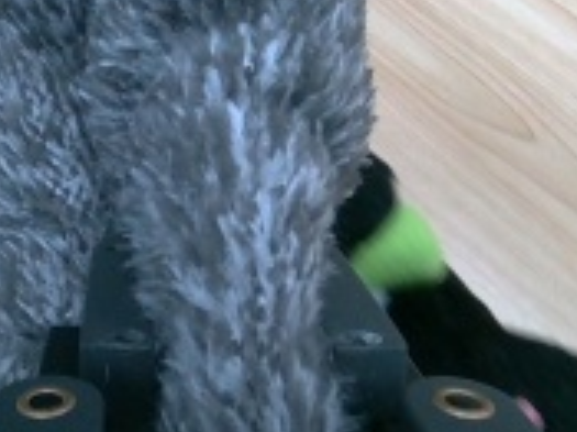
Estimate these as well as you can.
Query: Quick check: how far is pixel 354,24 from pixel 552,196, in inches? Roughly is fine. Just the number.
Result: 8
Query: Need depth of pixel 509,196 from the camera. Report lengths in inches. Roughly is fine. Just the number.
Result: 11
Query: From the camera, how far is pixel 219,90, in inches? Roughly is fine. Just the number.
Result: 3
Query: Which is farther away in this picture, pixel 337,374 or pixel 18,14?
Result: pixel 18,14
Query: how far past pixel 354,24 is pixel 552,196, depth-wise
Report lengths in inches. Roughly is fine. Just the number.
Result: 7
Query: Pixel 285,77 is how far from the camera, in inches? Roughly is fine. Just the number.
Result: 4
